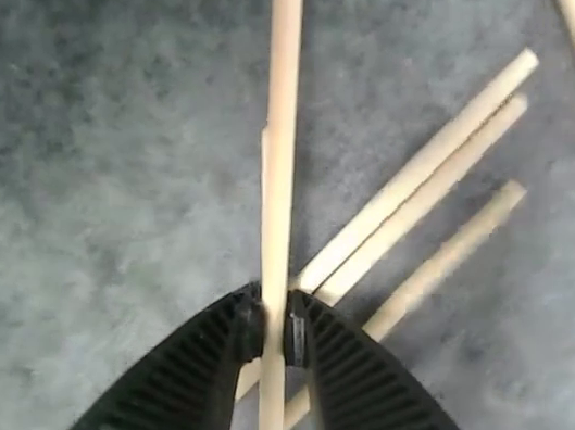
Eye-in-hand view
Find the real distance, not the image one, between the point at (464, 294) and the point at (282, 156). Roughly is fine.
64 mm
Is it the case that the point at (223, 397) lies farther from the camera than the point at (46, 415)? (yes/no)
no
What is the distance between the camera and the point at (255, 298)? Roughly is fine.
119 mm
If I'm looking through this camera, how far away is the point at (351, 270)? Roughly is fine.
124 mm
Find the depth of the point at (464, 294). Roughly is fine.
131 mm
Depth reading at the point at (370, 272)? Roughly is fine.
127 mm
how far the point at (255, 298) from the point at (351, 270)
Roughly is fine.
25 mm
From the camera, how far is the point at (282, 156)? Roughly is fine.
109 mm
